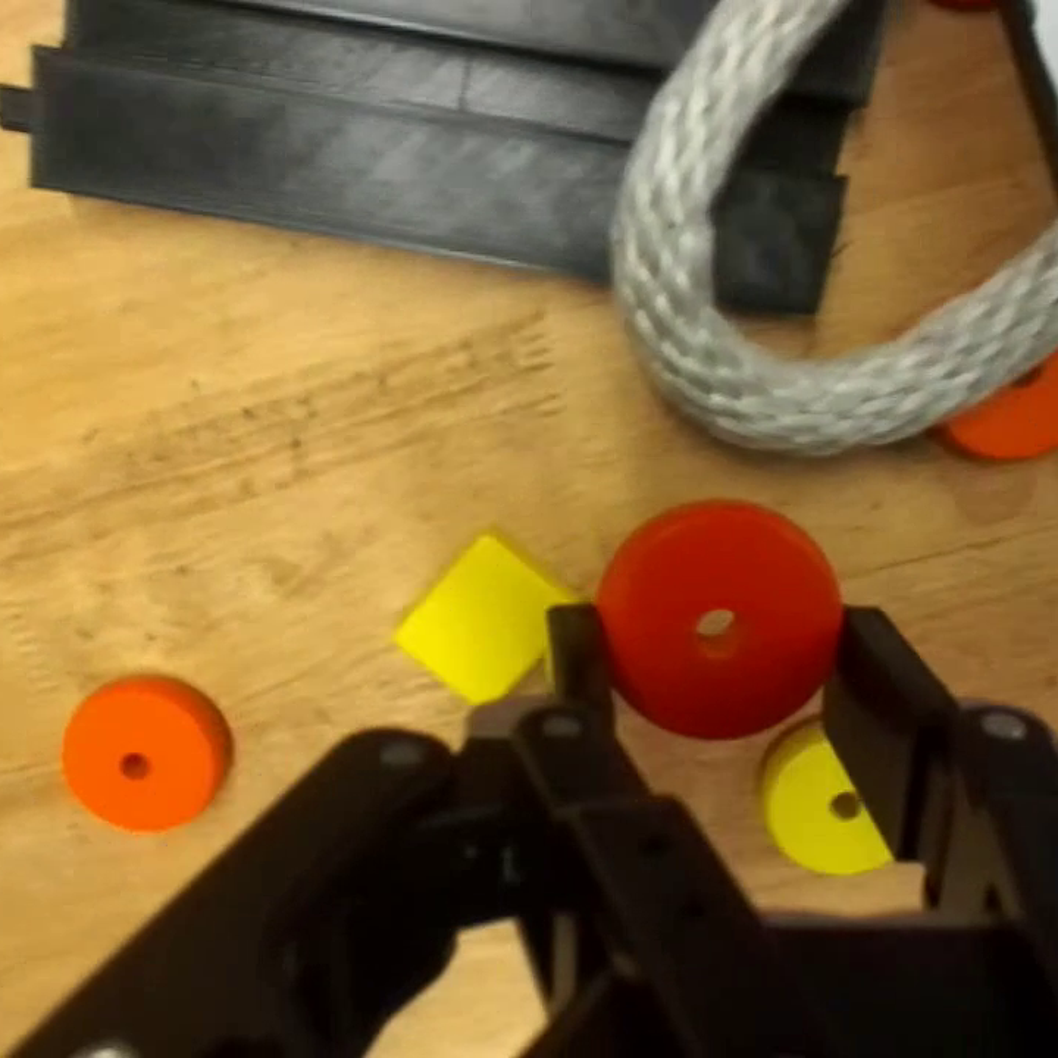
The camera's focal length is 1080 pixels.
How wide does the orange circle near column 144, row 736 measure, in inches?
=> Probably around 1.4 inches.
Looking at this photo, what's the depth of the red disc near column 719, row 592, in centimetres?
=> Estimated at 15.9 centimetres.
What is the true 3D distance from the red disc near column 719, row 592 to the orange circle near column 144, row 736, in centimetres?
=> 14.4 centimetres or so.
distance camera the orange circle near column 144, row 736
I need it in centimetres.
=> The orange circle near column 144, row 736 sits about 24.1 centimetres away.
